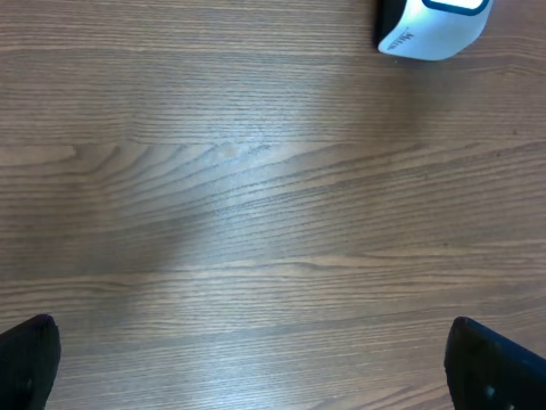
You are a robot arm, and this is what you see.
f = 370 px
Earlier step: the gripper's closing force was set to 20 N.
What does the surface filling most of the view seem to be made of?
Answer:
It seems to be made of wood or a wood-look laminate.
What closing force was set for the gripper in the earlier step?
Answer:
The closing force was set to 20 N.
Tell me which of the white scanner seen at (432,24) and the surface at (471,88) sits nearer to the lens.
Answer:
the white scanner seen at (432,24)
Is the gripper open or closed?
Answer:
Wide open
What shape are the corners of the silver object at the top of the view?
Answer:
Rounded
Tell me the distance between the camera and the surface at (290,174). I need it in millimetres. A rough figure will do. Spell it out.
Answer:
three hundred eighty-eight millimetres
